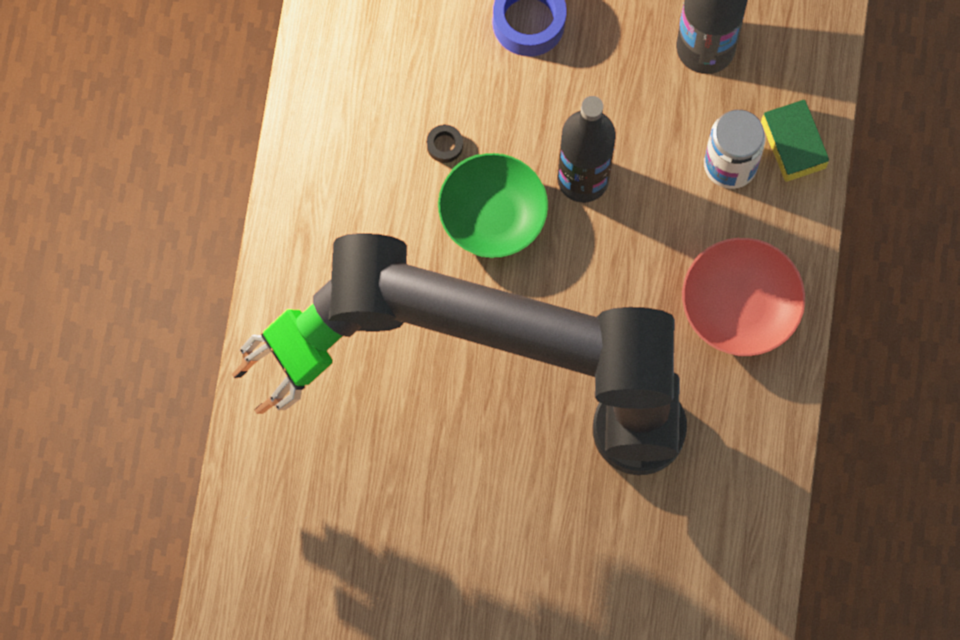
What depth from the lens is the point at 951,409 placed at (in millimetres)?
5164

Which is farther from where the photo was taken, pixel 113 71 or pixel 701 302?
pixel 113 71

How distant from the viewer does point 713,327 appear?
4.255 meters

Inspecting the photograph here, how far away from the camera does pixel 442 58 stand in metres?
4.374

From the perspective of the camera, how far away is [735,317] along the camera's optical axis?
13.990 feet

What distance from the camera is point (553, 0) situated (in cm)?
434.9

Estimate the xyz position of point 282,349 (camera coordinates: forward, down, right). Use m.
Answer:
(4.063, 0.040, -0.269)

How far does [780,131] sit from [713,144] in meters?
0.142

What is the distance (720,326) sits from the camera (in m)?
4.260

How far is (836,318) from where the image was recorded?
520.8 cm

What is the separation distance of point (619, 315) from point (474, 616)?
1.834 ft

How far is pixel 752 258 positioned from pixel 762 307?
7.2 centimetres

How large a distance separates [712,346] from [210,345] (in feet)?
4.123

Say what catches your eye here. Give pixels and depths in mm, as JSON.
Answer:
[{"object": "sponge", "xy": [795, 140], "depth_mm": 4304}, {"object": "bottle", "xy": [586, 152], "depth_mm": 4123}]

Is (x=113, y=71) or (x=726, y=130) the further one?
(x=113, y=71)

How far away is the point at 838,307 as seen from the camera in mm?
5213

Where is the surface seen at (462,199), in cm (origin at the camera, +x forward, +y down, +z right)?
(430.6, -17.4, -2.5)
